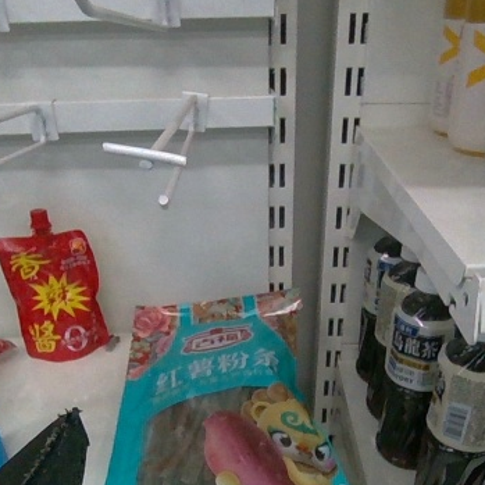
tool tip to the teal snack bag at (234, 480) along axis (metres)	0.223
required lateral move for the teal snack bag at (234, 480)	left
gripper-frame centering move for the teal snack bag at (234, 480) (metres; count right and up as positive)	(-0.027, -0.256)
